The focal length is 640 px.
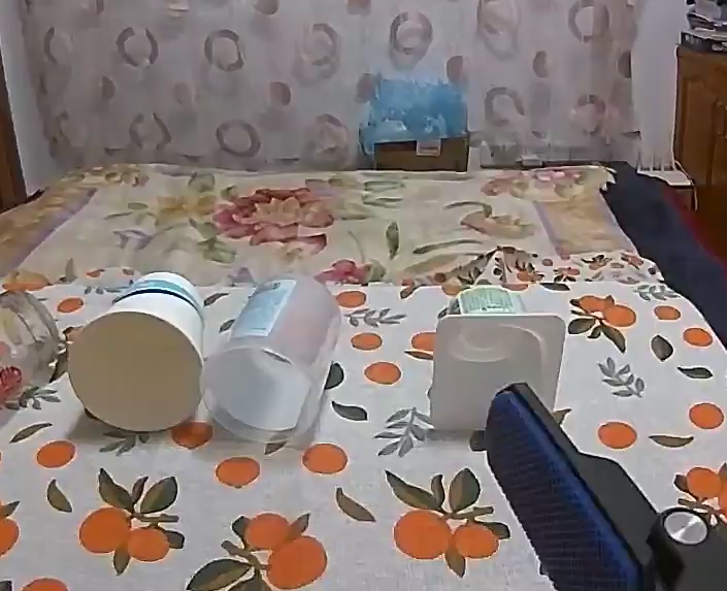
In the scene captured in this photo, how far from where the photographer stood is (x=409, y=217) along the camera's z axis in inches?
50.51

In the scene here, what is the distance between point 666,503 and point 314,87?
203.6 centimetres

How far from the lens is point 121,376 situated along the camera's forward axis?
0.30 metres

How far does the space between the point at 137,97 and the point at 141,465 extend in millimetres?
2117

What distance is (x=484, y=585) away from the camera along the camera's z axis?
0.23m

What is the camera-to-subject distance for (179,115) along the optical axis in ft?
7.05

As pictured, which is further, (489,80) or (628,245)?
(489,80)

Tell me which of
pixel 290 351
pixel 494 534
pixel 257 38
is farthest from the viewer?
pixel 257 38

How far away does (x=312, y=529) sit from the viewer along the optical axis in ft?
0.86

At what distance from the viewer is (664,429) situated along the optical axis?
0.30 metres

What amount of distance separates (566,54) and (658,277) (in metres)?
1.26

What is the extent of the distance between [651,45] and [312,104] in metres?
1.25

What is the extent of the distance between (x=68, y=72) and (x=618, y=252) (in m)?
1.99

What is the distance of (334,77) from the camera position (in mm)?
2088

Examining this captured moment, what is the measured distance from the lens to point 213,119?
2.16 meters

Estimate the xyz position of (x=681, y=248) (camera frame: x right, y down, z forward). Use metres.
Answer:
(0.597, -0.068, 1.078)

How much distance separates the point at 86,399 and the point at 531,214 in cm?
111.7

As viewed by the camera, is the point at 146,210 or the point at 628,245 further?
the point at 146,210

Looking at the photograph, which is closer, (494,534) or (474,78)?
(494,534)

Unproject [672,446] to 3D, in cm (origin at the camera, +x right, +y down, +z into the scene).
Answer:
(16.1, 7.9, 29.3)

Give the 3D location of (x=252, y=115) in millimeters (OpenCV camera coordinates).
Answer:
(-383, -633, 2148)

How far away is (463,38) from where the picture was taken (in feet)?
6.59

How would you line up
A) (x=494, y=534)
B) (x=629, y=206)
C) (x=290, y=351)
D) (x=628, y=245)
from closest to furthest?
1. (x=494, y=534)
2. (x=290, y=351)
3. (x=628, y=245)
4. (x=629, y=206)
